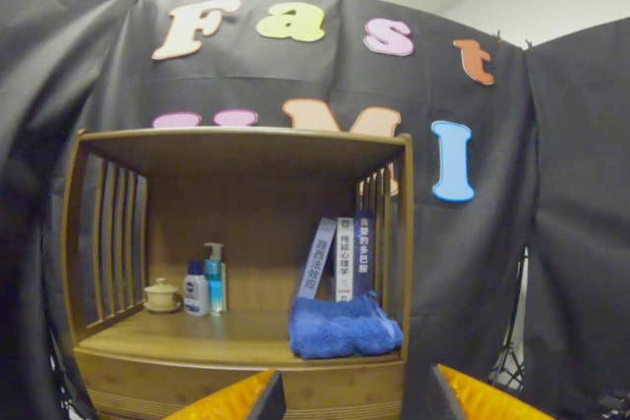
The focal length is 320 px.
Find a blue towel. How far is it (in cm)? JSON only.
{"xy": [347, 328], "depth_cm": 46.3}
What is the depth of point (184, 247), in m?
0.719
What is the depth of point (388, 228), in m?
0.574
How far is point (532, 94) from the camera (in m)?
1.055
